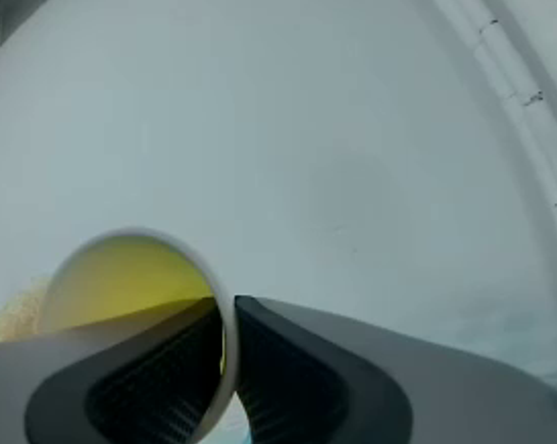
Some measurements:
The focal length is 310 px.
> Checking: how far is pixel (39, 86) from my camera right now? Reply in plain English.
Roughly 1.129 m.
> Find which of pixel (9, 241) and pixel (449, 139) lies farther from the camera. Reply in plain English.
That would be pixel (9, 241).
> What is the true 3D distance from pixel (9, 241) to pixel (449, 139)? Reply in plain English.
Approximately 1.871 m.
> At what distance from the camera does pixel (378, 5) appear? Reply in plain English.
I'd estimate 0.852 m.
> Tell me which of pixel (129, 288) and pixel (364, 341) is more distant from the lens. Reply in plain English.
Pixel (129, 288) is the more distant one.
